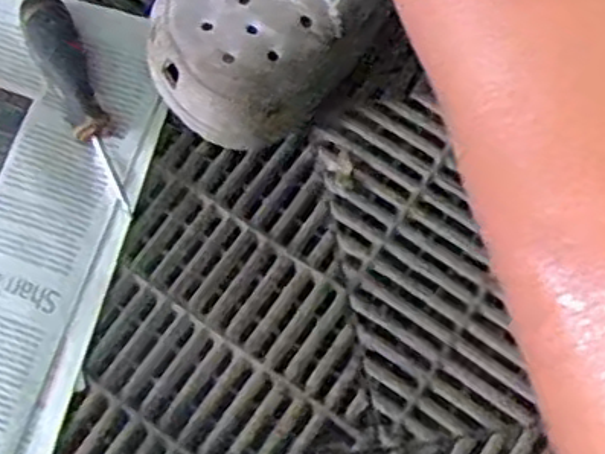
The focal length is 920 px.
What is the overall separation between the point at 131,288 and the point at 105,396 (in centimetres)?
6.1

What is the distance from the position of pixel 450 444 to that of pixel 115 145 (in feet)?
0.820

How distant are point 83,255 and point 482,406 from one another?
0.233 metres

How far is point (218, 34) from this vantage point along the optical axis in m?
0.514

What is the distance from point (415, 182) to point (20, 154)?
0.232 metres

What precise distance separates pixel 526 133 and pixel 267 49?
32.4 cm

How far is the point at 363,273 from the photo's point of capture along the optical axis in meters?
0.533

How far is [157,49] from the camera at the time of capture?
20.52 inches

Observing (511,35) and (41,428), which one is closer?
(511,35)

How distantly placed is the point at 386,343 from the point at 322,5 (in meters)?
0.191

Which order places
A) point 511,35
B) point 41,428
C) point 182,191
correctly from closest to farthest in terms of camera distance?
point 511,35 → point 41,428 → point 182,191

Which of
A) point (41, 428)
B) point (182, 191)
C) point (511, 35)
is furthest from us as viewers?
point (182, 191)

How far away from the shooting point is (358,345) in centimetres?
52.0

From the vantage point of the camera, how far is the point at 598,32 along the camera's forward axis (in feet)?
0.645

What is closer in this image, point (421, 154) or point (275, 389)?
point (275, 389)

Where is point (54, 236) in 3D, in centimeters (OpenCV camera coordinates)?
(-14.0, 0.6, 51.2)

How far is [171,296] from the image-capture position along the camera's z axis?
0.516 metres

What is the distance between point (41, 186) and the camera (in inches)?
20.51

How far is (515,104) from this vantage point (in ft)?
0.679

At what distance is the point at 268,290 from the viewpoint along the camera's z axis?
0.527m

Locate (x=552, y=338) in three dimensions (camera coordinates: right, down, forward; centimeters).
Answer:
(5.7, 2.6, 22.1)

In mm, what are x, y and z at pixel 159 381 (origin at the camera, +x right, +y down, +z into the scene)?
(-78, 84, 501)
